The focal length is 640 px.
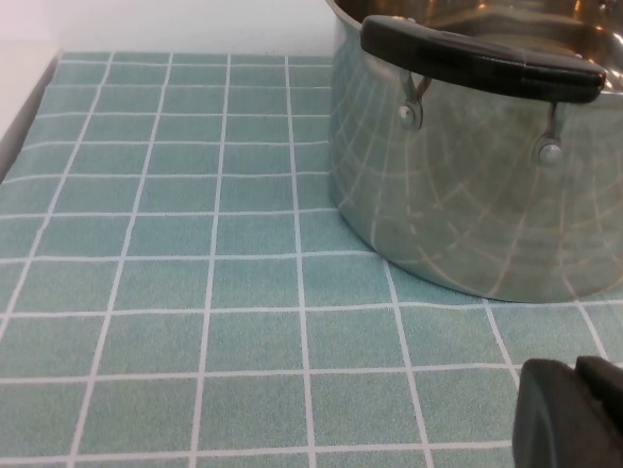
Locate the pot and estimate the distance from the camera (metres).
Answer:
[492, 193], 0.297 metres

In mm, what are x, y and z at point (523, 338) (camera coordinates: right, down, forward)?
(107, 53, 325)

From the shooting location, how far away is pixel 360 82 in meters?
0.317

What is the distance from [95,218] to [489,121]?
0.238 m

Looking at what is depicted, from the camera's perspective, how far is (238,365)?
303 mm

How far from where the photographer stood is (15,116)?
1.545ft

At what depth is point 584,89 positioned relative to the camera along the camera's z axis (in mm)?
208

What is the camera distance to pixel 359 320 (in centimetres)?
33.0

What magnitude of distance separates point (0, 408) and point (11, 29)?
39.7cm

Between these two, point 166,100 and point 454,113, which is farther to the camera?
point 166,100

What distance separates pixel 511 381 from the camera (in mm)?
303

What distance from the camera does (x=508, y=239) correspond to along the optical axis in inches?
12.35

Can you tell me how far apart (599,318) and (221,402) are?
7.87 inches

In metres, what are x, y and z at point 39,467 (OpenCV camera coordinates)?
(-0.109, 0.094, 0.260)

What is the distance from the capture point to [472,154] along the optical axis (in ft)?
0.944

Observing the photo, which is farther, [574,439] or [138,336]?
[138,336]

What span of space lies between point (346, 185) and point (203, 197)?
0.098 metres

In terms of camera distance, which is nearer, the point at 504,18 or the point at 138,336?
the point at 138,336
